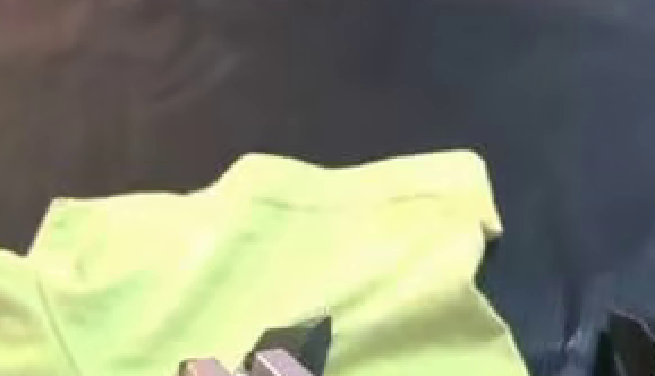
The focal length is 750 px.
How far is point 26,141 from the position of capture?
320 mm

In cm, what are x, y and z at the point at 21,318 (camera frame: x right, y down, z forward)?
(-9.3, 4.0, 24.9)

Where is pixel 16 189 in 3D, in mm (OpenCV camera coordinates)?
(-116, 0, 303)

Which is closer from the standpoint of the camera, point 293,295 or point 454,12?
point 293,295

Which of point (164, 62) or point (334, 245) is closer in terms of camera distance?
point (334, 245)

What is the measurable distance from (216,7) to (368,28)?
0.077m

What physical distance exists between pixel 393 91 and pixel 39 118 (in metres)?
0.148

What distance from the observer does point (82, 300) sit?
254 mm

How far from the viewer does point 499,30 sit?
1.061 ft

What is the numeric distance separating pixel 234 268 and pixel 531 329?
101 mm

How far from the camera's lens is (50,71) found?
34.9cm

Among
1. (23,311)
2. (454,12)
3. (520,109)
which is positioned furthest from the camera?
(454,12)

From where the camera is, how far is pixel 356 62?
323 millimetres

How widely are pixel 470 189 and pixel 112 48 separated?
0.185 meters

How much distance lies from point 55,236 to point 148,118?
0.065 meters

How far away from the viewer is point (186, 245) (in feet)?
0.849

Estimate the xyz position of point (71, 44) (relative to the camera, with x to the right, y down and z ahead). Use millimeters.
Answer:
(-116, -67, 360)

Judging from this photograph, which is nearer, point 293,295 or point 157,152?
point 293,295

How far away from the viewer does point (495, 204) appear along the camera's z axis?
260 millimetres

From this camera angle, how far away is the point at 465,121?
0.951ft

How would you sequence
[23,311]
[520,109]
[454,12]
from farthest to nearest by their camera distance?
[454,12]
[520,109]
[23,311]

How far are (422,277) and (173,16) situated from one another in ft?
0.639

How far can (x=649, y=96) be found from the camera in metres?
0.283
